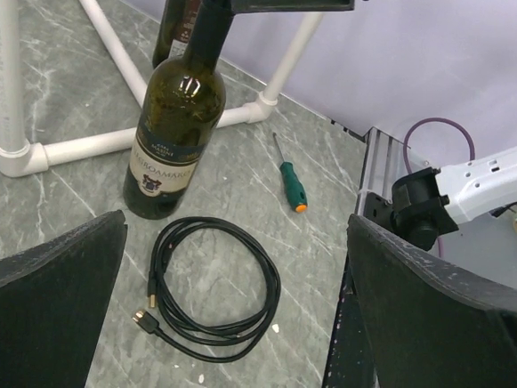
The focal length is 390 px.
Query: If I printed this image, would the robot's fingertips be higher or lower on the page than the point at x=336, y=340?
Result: Higher.
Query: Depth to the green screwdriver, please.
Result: Approx. 57.6cm.
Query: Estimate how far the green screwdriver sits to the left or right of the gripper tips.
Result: 6.5cm to the right.
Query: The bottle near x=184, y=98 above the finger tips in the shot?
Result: Yes.
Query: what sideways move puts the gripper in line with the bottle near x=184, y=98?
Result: 5.3cm to the left.
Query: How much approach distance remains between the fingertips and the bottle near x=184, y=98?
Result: Approx. 18.2cm.
